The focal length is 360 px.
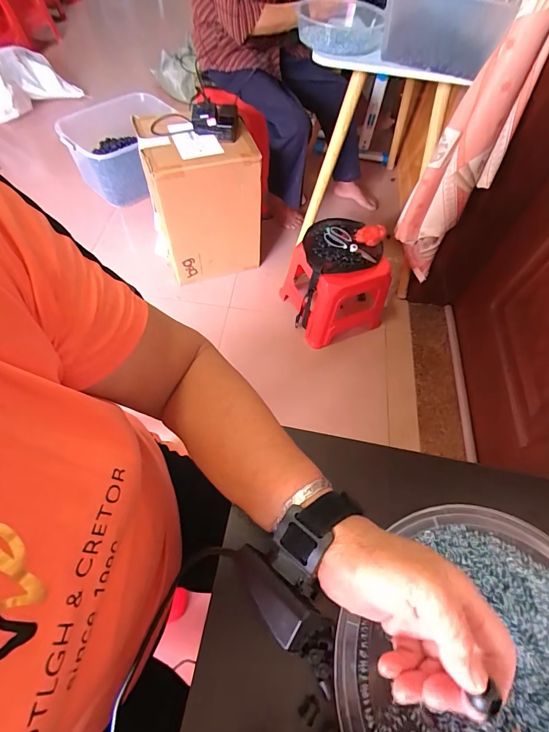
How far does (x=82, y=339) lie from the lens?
235mm

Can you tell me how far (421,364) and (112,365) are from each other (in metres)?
1.247

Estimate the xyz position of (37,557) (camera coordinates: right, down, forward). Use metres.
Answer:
(-0.135, 0.109, 0.207)

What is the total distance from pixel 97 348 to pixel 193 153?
119.9 centimetres

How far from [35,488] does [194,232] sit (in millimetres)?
1219

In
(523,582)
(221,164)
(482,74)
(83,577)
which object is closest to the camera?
(83,577)

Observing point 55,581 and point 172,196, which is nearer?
point 55,581

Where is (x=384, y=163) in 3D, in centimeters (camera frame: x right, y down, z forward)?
(56.5, -103.9, 186.0)

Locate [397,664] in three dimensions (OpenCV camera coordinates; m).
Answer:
(0.077, 0.187, 0.227)

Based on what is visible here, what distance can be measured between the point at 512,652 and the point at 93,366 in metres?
0.314

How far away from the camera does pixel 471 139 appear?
0.894 metres

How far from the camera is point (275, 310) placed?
4.649 ft

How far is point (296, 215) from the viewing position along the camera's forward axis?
1.628 metres

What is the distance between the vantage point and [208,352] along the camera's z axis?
0.347m

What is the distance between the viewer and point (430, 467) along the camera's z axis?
14.33 inches

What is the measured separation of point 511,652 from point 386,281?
1105 millimetres

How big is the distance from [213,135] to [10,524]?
4.168 feet

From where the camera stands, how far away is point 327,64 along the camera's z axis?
92.0 cm

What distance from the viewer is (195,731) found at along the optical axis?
28.3 cm

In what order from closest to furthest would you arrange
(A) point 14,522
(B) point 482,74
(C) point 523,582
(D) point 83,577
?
(A) point 14,522 → (D) point 83,577 → (C) point 523,582 → (B) point 482,74

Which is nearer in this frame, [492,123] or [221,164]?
[492,123]

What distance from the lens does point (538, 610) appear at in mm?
270

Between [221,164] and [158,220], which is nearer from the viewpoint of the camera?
[221,164]
